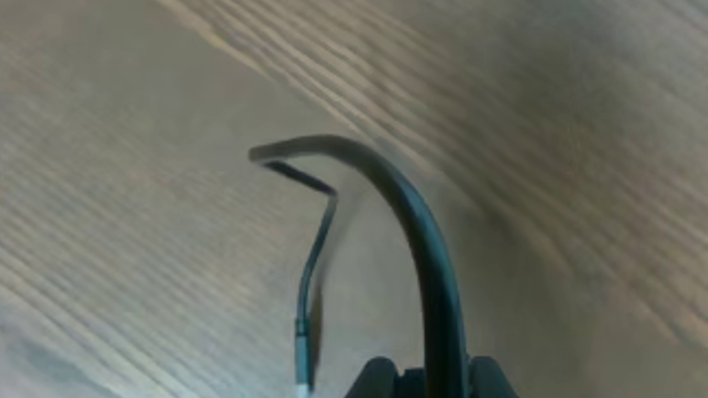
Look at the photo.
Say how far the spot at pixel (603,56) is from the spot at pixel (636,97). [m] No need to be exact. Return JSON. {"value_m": 0.04}
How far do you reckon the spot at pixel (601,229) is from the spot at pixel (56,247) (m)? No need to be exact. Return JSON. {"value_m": 0.31}
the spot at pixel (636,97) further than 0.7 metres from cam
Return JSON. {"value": false}
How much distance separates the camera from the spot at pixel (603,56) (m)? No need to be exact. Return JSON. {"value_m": 0.45}
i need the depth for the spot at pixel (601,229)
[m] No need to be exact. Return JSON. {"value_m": 0.43}
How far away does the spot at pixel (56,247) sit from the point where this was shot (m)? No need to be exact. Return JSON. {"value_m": 0.42}
